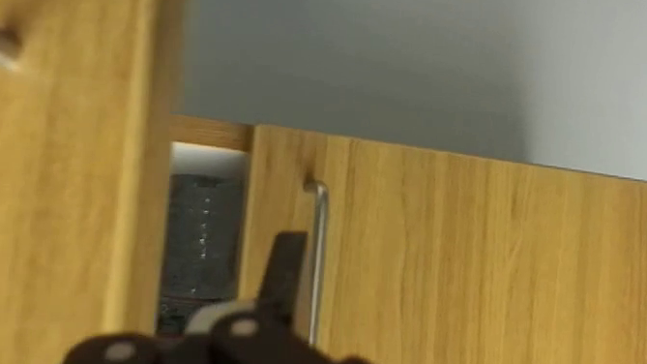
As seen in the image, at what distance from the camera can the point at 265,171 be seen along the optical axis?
433mm

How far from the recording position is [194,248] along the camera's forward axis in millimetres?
649

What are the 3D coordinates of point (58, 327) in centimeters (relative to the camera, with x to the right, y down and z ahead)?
(-5.8, 3.2, 16.1)

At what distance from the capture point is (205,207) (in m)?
0.650

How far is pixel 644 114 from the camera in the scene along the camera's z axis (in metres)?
0.987

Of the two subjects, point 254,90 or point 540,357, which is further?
point 254,90

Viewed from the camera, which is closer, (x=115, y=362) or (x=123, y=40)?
(x=115, y=362)

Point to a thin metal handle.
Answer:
[319, 253]

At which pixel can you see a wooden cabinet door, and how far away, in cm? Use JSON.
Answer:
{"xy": [510, 281], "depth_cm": 48.6}

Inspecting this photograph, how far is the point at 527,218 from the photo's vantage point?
49.4cm

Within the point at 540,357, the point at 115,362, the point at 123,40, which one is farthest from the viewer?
the point at 540,357

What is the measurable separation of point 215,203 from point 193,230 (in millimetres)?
31

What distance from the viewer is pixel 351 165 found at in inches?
17.83

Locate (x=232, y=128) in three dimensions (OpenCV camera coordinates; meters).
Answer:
(-0.056, -0.034, 0.443)

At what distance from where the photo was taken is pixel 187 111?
785 mm

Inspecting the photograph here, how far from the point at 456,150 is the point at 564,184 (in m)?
0.392

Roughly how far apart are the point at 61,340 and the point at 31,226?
0.088 ft

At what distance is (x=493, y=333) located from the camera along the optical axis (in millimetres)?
479

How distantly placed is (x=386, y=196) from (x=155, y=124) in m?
0.304
